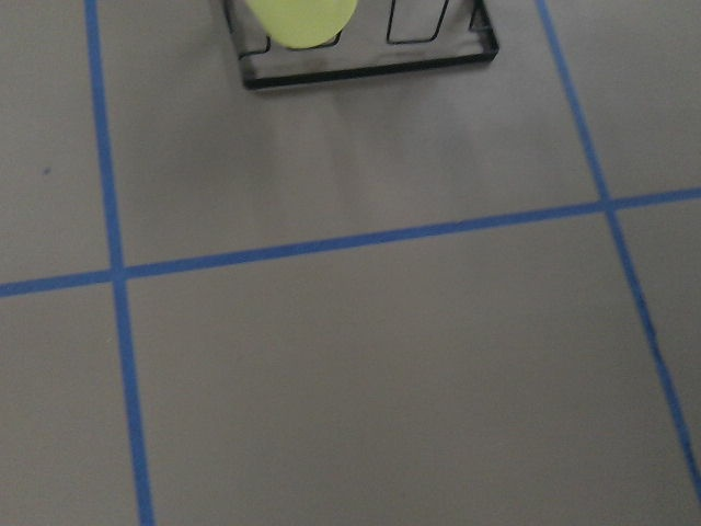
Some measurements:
How far back from the lens is the spot at pixel x=607, y=63 (millimeters)? No need to be exact. Just the number.
Answer: 414
How much distance separates the camera from the spot at pixel x=84, y=275 (millimeters)? No need to be exact. Just the number.
Answer: 369
What depth does the camera see the spot at pixel x=319, y=241 at (millimeters)? No need to be exact. Just the number.
Answer: 381
